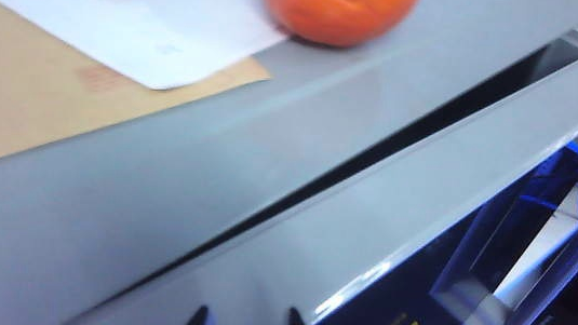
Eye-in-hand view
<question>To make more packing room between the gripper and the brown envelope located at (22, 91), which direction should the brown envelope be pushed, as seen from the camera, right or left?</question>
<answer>left</answer>
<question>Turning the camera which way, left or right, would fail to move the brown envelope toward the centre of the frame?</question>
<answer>right</answer>
